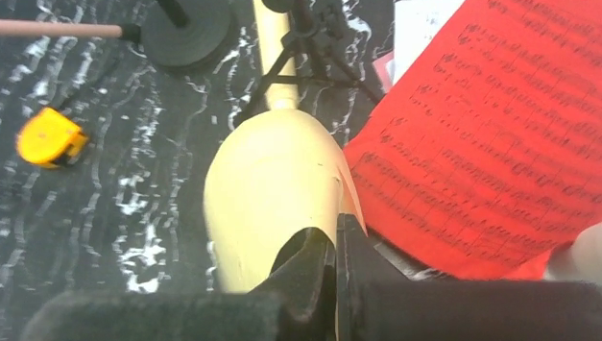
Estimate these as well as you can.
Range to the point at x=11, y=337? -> Around 40.6 cm
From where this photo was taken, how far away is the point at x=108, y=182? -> Around 44.1 cm
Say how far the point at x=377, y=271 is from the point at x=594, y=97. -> Around 33.4 cm
